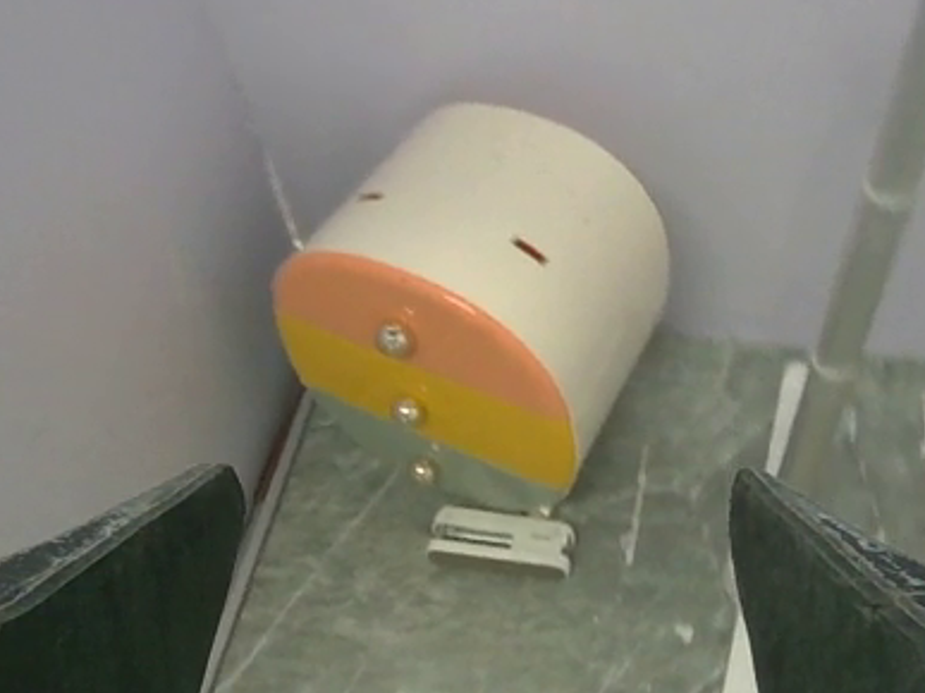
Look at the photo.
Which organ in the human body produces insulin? The pancreas
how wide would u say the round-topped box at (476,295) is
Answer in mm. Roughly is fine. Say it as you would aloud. Two hundred twenty-two millimetres
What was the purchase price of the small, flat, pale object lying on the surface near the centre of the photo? The photo does not show what that object cost, so its price cannot be determined.
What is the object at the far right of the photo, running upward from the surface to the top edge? It is a pale, pole-like object with visible joints.
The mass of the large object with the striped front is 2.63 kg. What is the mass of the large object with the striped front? The mass of the large object with the striped front is 2.63 kg.
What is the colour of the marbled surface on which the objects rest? Greyish green
